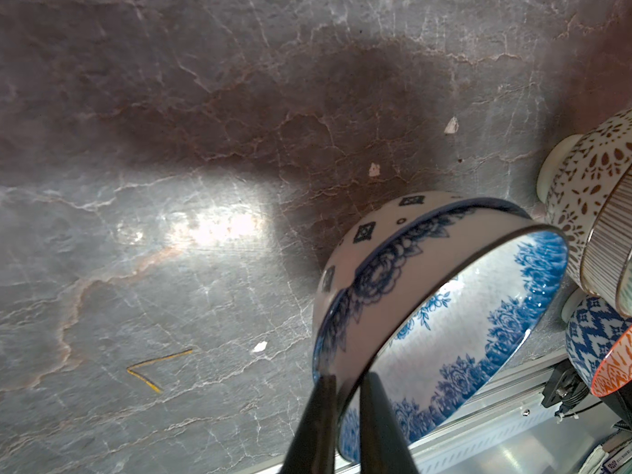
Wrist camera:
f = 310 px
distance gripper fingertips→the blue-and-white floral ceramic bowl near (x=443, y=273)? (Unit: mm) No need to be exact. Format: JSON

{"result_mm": 45}

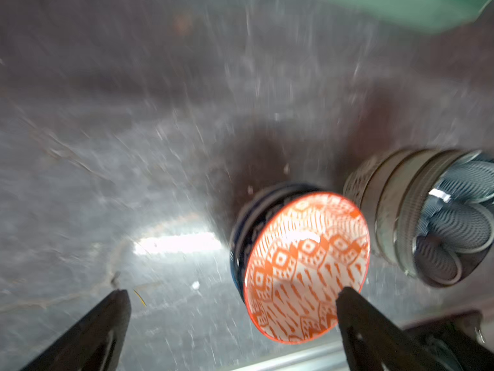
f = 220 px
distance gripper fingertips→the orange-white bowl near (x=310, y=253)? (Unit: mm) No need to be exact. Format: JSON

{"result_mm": 111}

